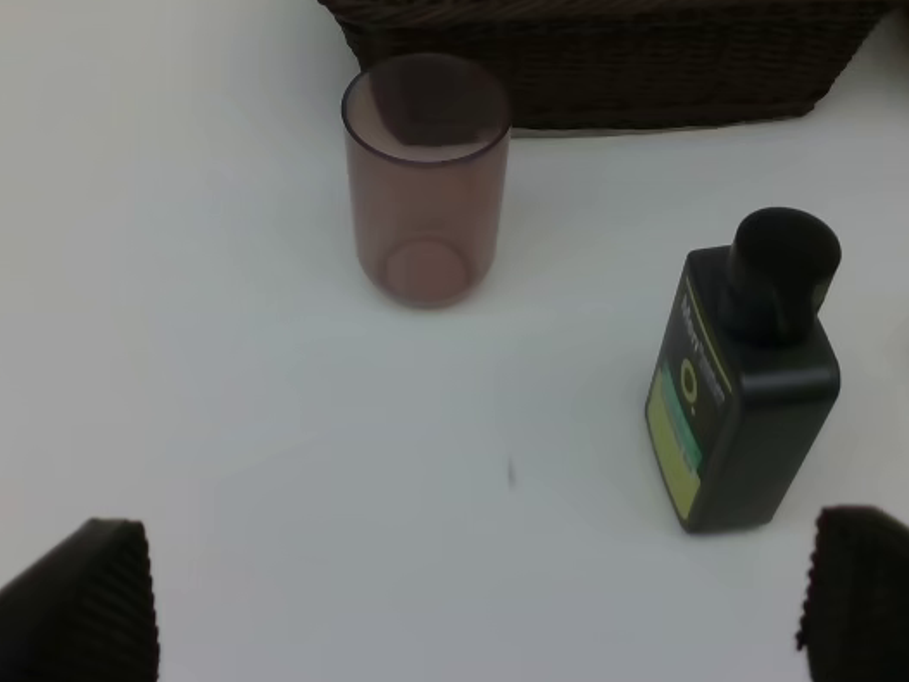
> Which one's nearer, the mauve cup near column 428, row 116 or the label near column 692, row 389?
the label
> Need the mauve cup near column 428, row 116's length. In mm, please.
110 millimetres
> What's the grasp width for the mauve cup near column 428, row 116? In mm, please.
62 millimetres
